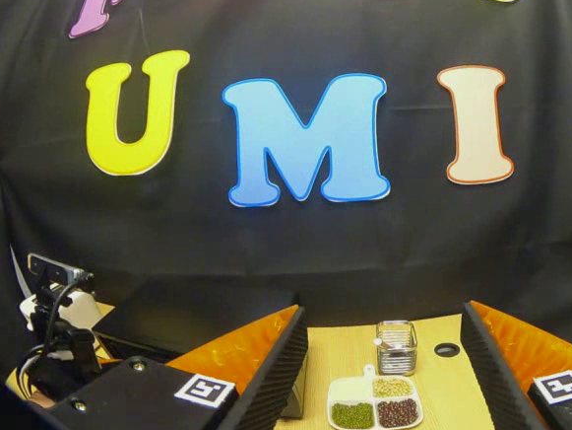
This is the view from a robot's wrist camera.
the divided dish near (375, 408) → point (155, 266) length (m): 0.617
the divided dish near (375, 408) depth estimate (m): 0.426
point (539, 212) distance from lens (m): 0.571
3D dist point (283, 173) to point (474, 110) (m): 0.446
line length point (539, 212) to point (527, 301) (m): 0.275
